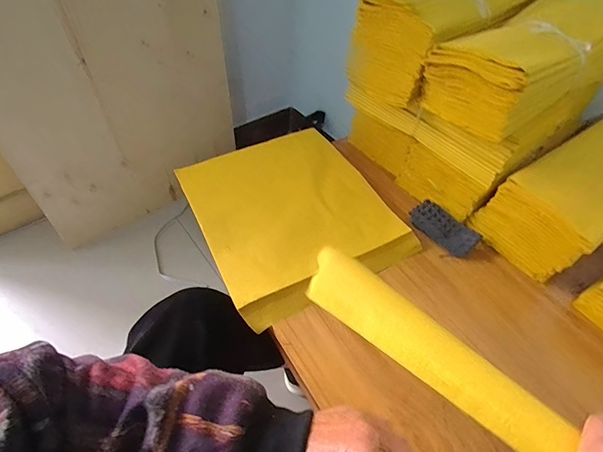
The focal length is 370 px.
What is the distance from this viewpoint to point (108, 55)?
2.636ft

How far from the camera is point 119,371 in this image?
0.29m

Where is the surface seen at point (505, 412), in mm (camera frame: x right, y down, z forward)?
(160, 147, 294)

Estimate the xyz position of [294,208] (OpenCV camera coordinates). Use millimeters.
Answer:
(-13, -28, 600)

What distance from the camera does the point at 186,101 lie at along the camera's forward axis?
101.5 cm

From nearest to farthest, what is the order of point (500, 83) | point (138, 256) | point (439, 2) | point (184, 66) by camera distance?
point (500, 83)
point (439, 2)
point (184, 66)
point (138, 256)

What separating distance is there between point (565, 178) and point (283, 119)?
100.4 centimetres

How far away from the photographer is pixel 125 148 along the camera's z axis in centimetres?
96.8

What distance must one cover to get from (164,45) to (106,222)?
1.765 ft

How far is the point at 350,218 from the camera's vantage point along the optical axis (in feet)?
1.96

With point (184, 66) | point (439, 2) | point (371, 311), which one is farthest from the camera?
point (184, 66)

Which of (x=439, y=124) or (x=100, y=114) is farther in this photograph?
(x=100, y=114)

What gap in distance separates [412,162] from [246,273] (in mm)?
353

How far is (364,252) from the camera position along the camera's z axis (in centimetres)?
56.1

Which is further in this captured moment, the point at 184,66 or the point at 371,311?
the point at 184,66

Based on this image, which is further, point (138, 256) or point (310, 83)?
point (310, 83)

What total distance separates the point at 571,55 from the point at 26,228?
128.0 centimetres

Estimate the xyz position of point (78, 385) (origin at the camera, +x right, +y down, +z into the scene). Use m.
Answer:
(-0.168, 0.120, 0.270)

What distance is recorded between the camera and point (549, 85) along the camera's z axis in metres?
0.49

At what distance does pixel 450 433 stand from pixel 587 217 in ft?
1.08

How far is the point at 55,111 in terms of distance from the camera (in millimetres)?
753

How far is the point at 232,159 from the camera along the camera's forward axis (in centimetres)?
66.3

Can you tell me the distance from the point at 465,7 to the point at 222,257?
525 millimetres
